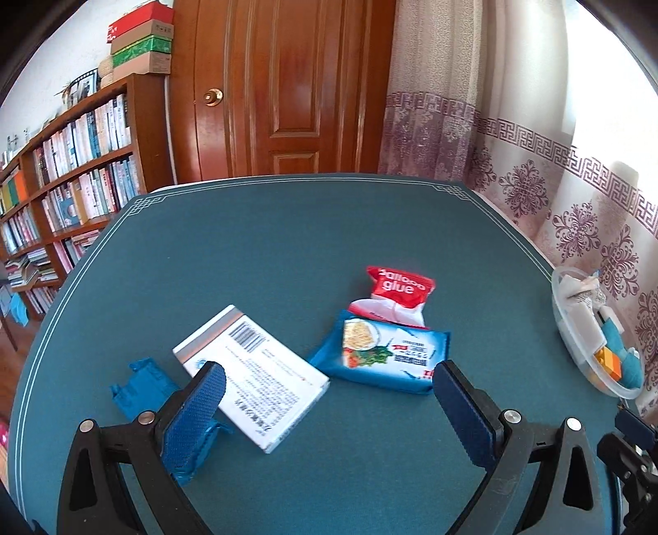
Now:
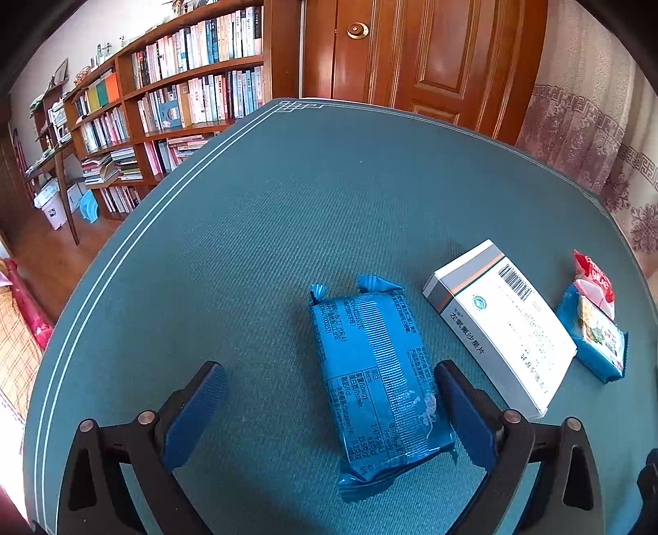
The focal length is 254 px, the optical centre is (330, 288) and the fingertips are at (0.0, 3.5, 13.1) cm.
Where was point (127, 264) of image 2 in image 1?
[42, 369]
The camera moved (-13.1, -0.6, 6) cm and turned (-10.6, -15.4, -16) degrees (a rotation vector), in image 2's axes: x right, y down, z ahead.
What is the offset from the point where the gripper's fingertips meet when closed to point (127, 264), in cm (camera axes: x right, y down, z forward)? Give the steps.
Same point in image 1: (42, 369)
Lens distortion: too large to triangulate
Depth: about 15.0 cm
Right of the camera: about -15.8 cm
Down from the camera: about -1.9 cm
From the fingertips = (right, down, depth) - fingertips = (-15.8, -1.9, 15.0) - (0.0, 3.5, 13.1) = (-15.8, -5.4, 1.9) cm
Between the fingers? no
